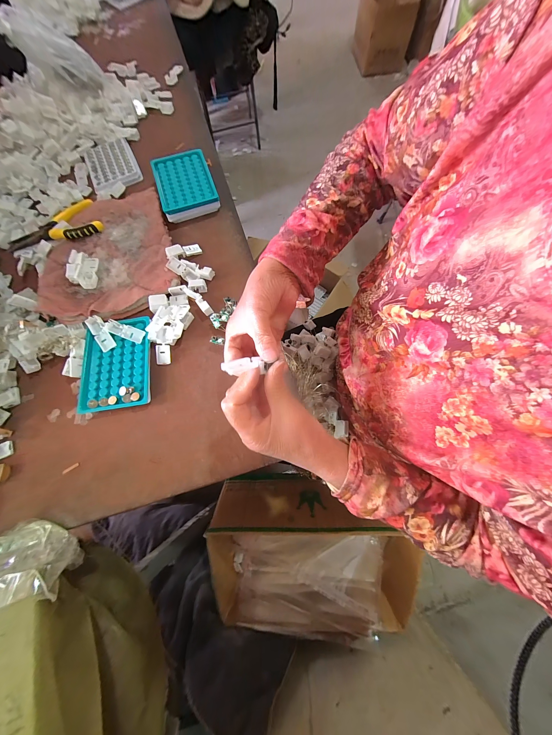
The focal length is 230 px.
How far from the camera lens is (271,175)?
1471 mm

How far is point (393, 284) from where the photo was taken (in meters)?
0.23

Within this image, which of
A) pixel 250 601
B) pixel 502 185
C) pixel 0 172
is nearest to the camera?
pixel 502 185

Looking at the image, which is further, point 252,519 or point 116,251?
point 252,519

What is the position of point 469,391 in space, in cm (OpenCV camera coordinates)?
(14.2, 1.8, 17.1)

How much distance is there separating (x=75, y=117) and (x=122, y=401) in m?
0.59

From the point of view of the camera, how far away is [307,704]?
1.520ft

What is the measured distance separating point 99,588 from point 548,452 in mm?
496

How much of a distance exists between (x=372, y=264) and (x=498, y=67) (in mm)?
164

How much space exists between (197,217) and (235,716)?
947mm

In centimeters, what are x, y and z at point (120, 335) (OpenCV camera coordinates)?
(-22.3, -4.6, 33.6)

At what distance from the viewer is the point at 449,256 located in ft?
0.58

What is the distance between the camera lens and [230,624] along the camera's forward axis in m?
0.55

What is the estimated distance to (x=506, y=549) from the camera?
0.607 feet

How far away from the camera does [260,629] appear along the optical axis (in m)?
0.55

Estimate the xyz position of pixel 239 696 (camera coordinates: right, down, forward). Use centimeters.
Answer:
(-7.4, 66.3, 47.1)

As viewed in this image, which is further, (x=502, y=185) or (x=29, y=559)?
(x=29, y=559)

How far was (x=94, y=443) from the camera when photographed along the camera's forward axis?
0.32m

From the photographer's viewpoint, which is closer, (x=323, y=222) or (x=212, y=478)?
(x=323, y=222)

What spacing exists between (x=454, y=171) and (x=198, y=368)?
1.091 feet

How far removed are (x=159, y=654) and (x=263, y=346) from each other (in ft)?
1.64

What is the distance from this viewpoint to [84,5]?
0.60 metres

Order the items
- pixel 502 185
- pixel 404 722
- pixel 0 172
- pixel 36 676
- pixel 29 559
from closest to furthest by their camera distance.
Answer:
pixel 502 185 < pixel 36 676 < pixel 29 559 < pixel 404 722 < pixel 0 172
